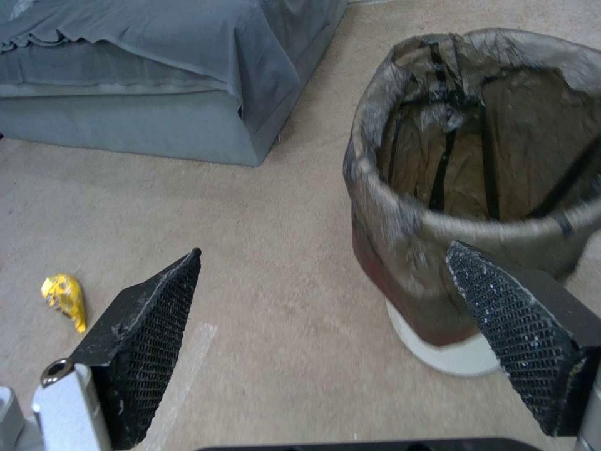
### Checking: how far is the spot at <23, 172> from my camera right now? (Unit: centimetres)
103.3

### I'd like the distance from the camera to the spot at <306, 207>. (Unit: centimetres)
61.8

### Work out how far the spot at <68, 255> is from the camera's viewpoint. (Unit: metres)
0.732

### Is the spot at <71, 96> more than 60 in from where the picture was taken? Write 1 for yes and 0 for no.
0

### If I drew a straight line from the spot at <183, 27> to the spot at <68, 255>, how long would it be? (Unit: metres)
0.497

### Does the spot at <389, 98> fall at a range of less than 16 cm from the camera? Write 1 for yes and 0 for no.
0

